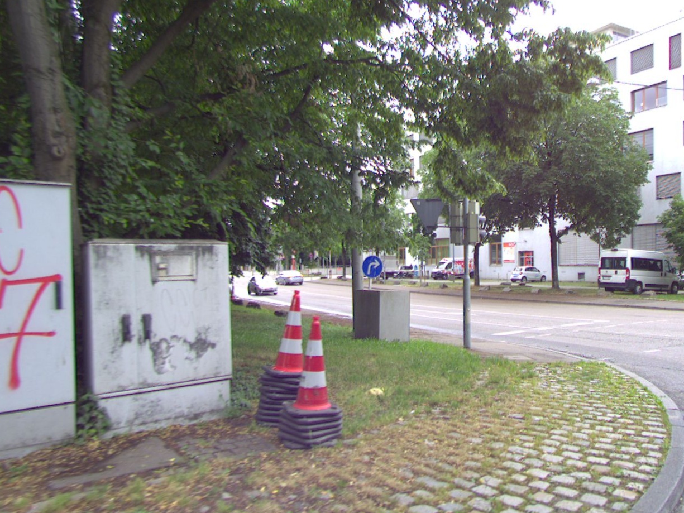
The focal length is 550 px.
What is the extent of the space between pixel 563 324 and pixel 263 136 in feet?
43.9

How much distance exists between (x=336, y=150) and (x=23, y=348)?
16.0ft

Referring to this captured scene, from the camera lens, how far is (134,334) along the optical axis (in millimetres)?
4783

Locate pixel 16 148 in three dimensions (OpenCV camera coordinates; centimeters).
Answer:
(-260, -84, 483)

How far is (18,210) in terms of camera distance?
14.5 feet

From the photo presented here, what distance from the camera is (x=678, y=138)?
137ft

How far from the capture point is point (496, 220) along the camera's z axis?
37836 mm

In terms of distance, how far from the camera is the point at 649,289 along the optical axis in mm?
26139

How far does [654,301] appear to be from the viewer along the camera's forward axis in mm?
23472

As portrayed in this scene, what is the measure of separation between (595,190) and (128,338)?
1216 inches

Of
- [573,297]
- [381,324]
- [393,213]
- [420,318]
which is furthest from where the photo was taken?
[573,297]

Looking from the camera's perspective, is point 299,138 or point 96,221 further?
point 299,138

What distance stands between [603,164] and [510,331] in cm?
1683

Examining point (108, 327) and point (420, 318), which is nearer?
point (108, 327)

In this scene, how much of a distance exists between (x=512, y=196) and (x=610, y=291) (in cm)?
746

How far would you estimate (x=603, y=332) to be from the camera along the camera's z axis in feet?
46.8

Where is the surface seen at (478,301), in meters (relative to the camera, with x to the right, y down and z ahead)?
(7.50, 2.34, 29.61)

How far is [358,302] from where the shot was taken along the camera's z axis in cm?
1421

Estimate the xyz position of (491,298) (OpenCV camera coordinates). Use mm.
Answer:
(8692, 2320, 31320)

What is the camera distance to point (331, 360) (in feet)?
28.1

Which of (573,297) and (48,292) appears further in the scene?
(573,297)

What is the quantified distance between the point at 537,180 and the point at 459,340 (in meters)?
20.6

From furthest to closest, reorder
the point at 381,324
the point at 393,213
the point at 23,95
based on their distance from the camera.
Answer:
the point at 381,324
the point at 393,213
the point at 23,95
